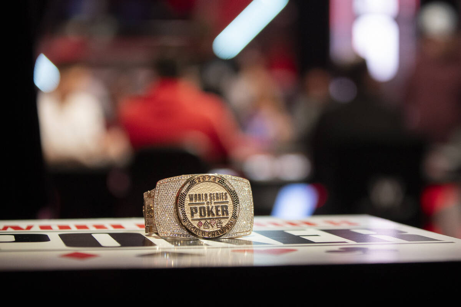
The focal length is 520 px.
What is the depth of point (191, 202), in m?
0.926
